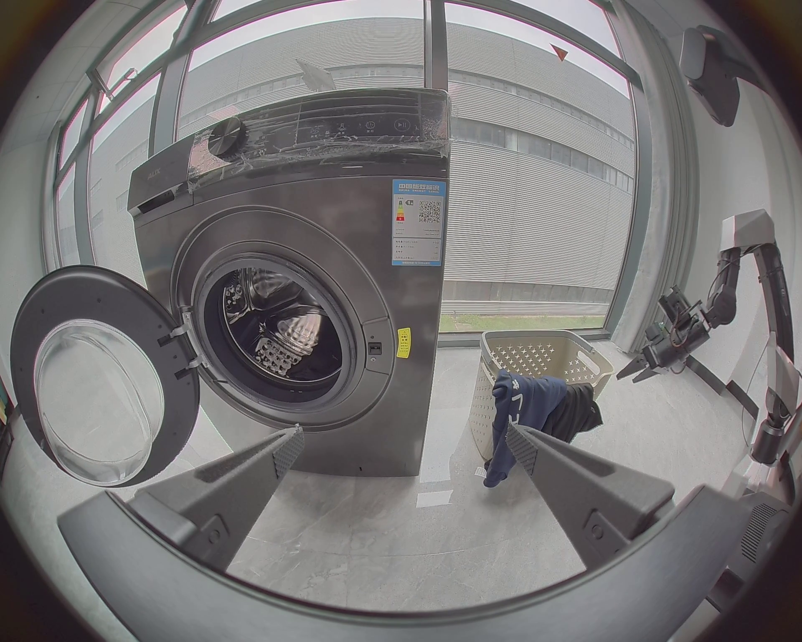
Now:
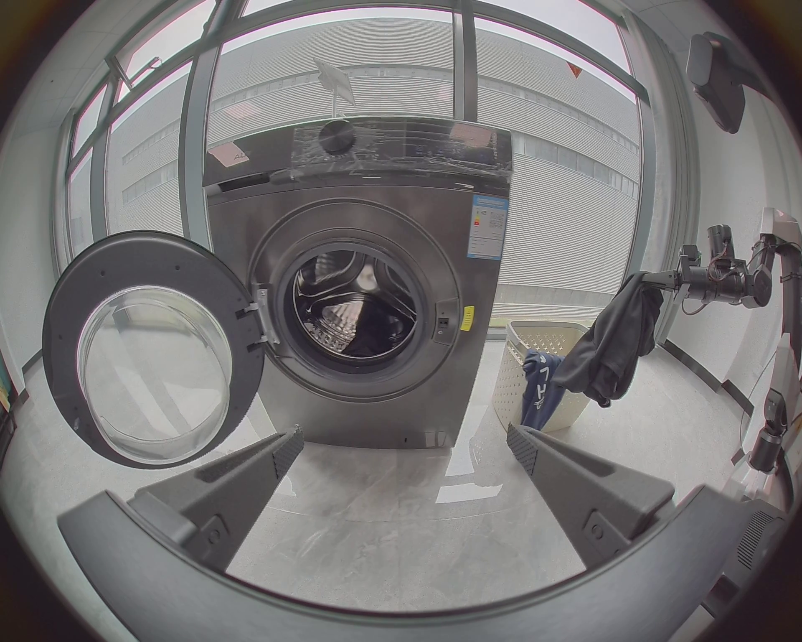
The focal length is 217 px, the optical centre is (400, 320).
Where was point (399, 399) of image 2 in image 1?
[343, 429]
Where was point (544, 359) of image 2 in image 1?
[517, 384]
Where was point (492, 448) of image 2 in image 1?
[464, 476]
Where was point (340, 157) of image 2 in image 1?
[230, 160]
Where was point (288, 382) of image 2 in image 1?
[229, 406]
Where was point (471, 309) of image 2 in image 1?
[407, 331]
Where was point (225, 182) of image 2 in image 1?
[144, 203]
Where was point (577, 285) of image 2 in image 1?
[569, 285]
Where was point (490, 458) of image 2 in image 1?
[460, 488]
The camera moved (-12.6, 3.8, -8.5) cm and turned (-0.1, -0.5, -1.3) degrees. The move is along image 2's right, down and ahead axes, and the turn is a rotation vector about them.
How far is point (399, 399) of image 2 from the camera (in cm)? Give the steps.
In image 1: (343, 429)
Lens distortion: too large to triangulate
Depth ≈ 52.5 cm
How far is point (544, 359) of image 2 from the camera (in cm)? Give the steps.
In image 1: (517, 384)
Lens distortion: too large to triangulate
Depth ≈ 49.8 cm
